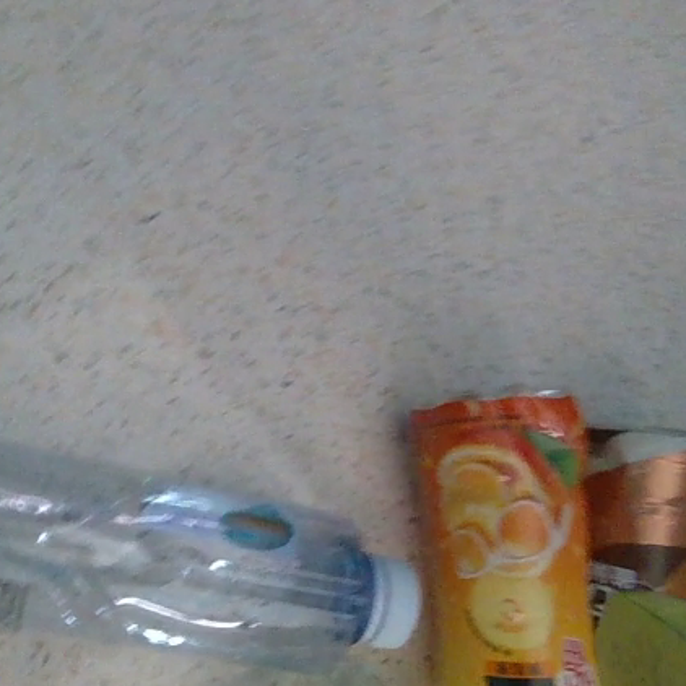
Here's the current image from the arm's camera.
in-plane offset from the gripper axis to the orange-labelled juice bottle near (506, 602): Right by 7.7 centimetres and down by 9.2 centimetres
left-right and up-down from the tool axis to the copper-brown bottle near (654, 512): Right by 14.2 centimetres and down by 7.8 centimetres
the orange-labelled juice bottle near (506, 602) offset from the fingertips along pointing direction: 9.5 centimetres
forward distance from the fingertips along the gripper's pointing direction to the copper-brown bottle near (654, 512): 12.8 centimetres
